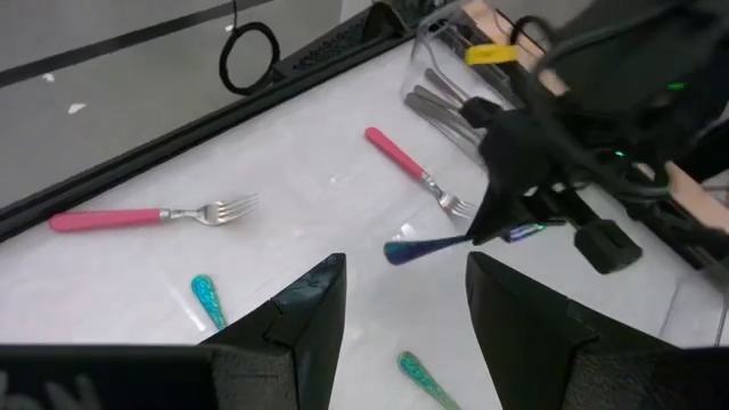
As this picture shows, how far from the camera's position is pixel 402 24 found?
579 millimetres

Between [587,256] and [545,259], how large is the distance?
0.242 m

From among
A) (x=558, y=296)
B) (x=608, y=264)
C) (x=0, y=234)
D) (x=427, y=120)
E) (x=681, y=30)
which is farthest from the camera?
(x=427, y=120)

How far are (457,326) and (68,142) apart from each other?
1467mm

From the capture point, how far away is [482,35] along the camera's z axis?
0.645 meters

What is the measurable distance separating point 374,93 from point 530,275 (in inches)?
12.87

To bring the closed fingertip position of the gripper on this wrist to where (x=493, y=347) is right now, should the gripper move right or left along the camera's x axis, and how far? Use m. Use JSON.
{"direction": "right", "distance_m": 0.019}

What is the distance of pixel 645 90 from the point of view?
180 millimetres

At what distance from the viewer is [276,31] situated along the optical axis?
1.756m

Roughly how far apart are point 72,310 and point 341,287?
35.2 centimetres

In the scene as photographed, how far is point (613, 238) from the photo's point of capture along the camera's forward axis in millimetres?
247

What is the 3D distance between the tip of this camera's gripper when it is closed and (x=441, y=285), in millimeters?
333

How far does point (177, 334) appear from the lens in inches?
13.30

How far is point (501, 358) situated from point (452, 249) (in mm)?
378

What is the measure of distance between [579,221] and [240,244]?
31.6cm

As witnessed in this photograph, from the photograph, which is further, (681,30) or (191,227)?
(191,227)

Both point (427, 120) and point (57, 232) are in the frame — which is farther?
point (427, 120)

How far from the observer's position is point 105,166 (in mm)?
378

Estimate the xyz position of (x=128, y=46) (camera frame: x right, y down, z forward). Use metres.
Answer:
(-0.990, -0.672, 1.510)

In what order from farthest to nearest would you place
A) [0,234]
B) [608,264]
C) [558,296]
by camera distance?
[0,234] → [608,264] → [558,296]

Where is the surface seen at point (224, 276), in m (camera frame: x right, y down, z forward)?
(-0.144, 0.068, 0.372)

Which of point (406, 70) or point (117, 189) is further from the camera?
point (406, 70)

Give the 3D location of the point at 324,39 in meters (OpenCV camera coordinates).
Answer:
(-0.115, -0.449, 0.975)

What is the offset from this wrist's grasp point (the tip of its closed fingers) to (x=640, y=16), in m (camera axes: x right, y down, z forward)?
(0.123, -0.113, 0.068)

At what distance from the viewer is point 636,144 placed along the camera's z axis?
0.812ft

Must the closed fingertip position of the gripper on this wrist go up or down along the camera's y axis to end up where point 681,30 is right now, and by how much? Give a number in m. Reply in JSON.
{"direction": "up", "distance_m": 0.102}

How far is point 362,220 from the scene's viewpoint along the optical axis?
44.0cm
